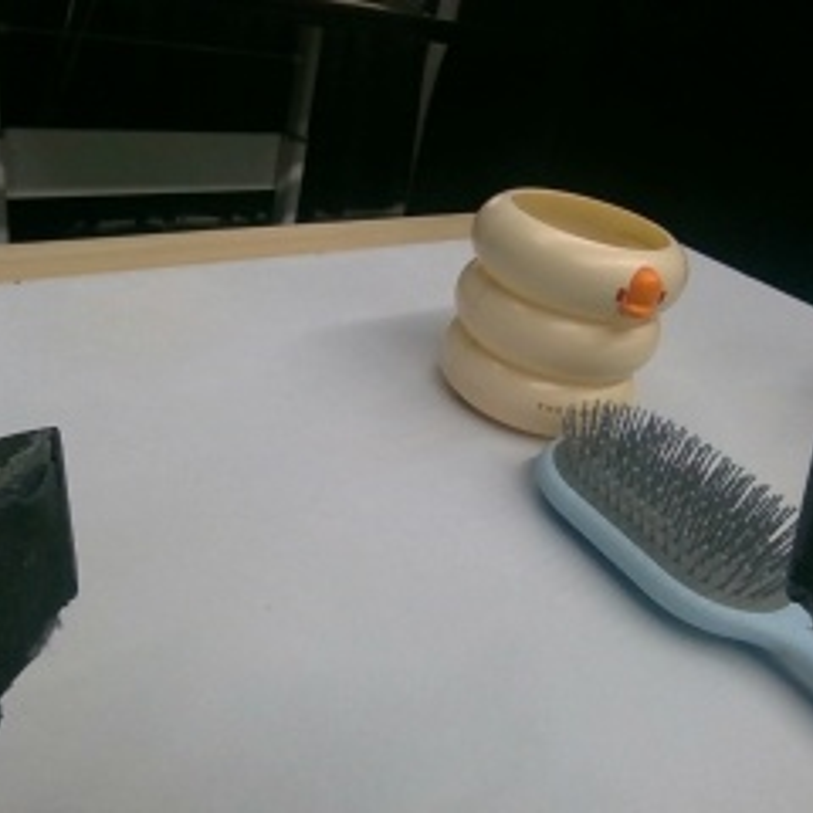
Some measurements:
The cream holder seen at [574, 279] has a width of 9.6 cm.
